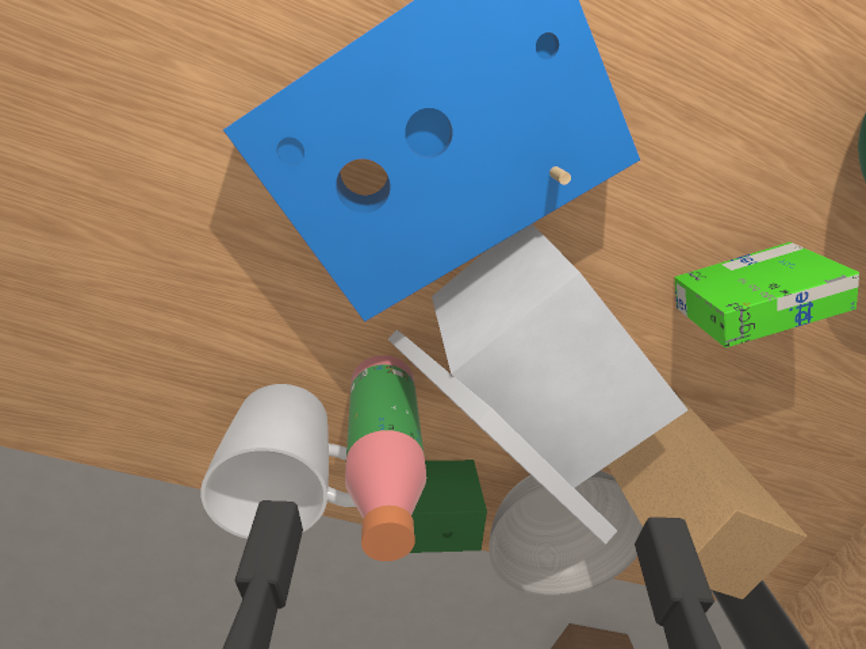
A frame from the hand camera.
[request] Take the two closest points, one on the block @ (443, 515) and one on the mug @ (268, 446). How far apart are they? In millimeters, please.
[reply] Approximately 24 mm
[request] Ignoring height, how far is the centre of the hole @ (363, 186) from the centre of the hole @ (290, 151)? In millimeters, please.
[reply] Approximately 46 mm
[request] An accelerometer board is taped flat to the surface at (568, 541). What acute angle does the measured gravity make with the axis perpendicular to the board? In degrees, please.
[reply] Approximately 45°
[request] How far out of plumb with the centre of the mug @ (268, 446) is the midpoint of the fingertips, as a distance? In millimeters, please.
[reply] Approximately 206 mm
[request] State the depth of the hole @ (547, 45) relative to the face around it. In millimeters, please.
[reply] Approximately 8 mm
